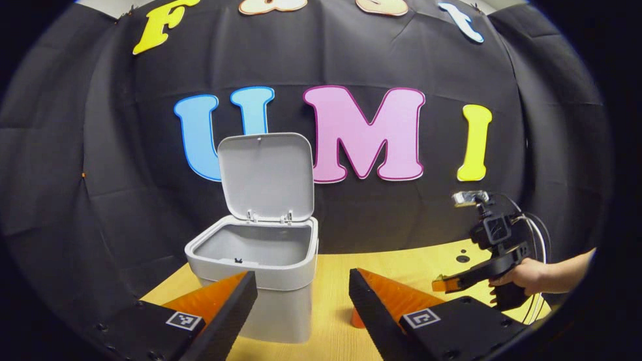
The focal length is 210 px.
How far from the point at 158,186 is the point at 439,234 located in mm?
1118

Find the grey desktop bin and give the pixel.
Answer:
[256,260]

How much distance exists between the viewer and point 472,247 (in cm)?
66.4

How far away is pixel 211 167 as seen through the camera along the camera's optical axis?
59.2 centimetres

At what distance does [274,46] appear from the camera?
1.587 feet

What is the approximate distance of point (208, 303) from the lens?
0.273 ft

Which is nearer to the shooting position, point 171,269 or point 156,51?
point 156,51

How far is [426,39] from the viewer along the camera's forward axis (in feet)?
1.50

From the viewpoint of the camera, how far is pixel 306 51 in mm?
491

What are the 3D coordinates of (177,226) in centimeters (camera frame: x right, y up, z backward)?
(-58.6, -22.5, -69.6)

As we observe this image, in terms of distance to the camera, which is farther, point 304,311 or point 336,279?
point 336,279

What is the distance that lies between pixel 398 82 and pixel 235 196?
560 millimetres

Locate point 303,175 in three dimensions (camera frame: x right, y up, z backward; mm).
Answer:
(-35, 10, -413)

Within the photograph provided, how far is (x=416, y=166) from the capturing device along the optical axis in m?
0.60

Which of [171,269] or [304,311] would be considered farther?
[171,269]

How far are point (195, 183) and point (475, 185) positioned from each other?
3.303 ft

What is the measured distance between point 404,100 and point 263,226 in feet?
1.77

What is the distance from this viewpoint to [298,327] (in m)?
0.29
